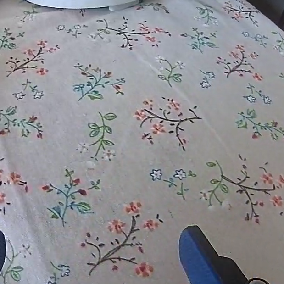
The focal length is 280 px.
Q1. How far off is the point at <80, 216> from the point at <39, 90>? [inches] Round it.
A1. 5 in

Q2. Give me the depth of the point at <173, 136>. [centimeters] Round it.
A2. 23 cm

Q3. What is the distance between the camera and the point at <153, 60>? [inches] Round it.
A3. 11 in

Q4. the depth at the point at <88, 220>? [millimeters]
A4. 191 mm

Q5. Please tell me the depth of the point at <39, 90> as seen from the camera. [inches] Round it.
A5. 10 in

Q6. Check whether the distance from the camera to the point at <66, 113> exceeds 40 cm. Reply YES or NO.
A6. NO

